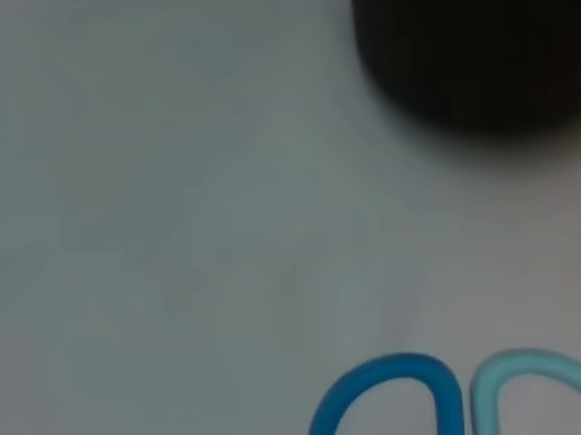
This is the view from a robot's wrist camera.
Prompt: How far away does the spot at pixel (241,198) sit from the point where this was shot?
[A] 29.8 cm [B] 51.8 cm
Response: [A]

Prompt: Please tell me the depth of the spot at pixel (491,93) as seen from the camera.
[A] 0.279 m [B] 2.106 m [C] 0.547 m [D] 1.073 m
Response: [A]

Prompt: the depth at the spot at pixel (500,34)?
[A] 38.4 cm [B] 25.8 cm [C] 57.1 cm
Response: [B]

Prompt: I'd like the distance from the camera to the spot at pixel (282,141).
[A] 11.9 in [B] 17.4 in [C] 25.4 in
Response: [A]

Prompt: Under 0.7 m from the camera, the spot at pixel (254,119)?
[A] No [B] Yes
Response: [B]

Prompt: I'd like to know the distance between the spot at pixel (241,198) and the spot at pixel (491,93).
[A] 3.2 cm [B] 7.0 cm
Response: [B]

